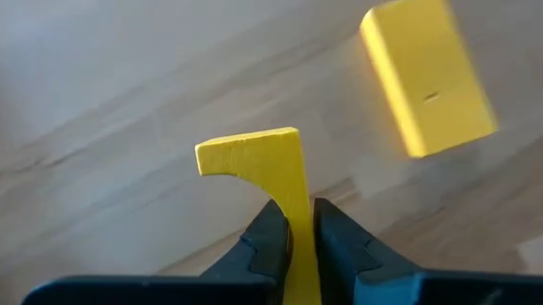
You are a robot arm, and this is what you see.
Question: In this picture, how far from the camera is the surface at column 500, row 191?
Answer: 13.1 cm

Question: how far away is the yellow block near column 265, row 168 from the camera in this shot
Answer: 8.9 cm

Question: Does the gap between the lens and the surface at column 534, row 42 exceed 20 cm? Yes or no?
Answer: no

